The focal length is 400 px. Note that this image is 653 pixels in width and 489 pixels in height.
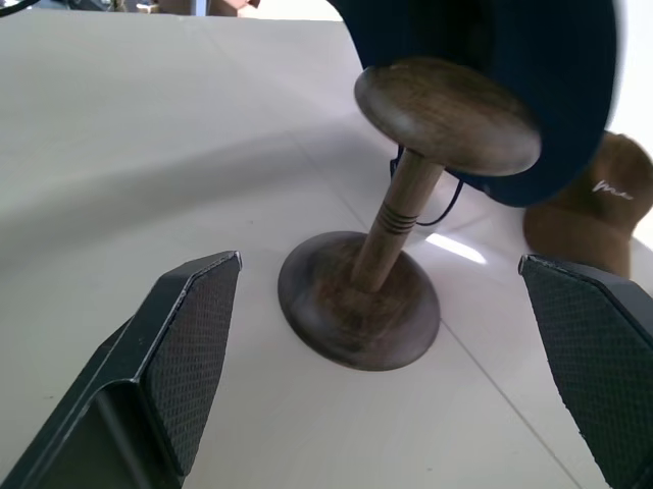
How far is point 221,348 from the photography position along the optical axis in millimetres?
90

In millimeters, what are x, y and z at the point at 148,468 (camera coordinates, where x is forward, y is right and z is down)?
(63, -27, 36)

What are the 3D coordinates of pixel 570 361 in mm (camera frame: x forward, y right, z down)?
(81, 51, 24)

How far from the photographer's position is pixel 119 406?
5.7 cm

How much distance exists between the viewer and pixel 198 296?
0.075 meters

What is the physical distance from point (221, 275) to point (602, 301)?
0.075 meters

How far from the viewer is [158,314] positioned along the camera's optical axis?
0.067m

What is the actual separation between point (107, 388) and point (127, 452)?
0.040ft

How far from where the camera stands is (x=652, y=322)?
0.214ft

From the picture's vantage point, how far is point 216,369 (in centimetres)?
8.5

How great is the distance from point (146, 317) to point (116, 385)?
0.013m

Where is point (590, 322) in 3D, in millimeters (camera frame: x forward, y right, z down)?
(75, 51, 15)

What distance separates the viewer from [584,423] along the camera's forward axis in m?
0.076

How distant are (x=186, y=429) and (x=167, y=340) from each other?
0.018 metres

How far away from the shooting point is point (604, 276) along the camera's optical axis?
0.079 m

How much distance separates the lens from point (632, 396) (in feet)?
0.213

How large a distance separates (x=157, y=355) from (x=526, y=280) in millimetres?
87

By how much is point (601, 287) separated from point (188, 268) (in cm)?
8.1
